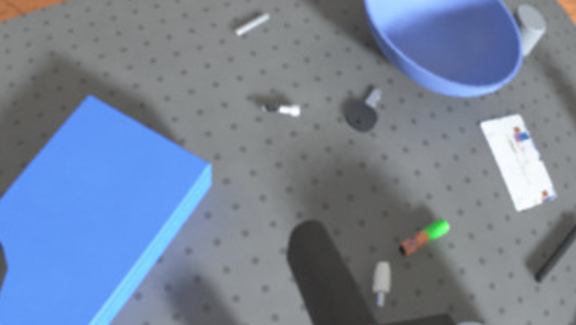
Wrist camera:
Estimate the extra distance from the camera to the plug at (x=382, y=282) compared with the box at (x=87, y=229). The extra depth of the plug at (x=382, y=282) over the box at (x=87, y=229) is 44 mm.
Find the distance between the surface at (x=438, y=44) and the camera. The distance between the lens and the surface at (x=438, y=44) is 456 mm.
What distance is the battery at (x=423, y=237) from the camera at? From the look of it, the battery at (x=423, y=237) is 356 mm from the camera.
